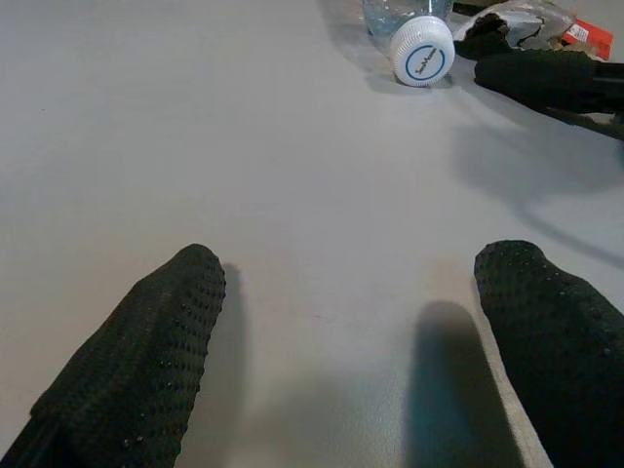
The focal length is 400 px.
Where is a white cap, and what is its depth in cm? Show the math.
Location: (421, 46)
Opposite edges: (413, 19), (431, 83)
Size in the image = √((431 − 413)² + (83 − 19)²) = 66 px
Actual size ≈ 3.0 cm
Distance from the camera = focal length × actual size / size in the image = 400 × 3.0 / 66 = 18.2 cm
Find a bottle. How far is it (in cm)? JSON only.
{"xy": [408, 29], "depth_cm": 18.2}
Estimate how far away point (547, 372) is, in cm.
6.7
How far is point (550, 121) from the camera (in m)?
0.184
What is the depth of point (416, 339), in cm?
9.9
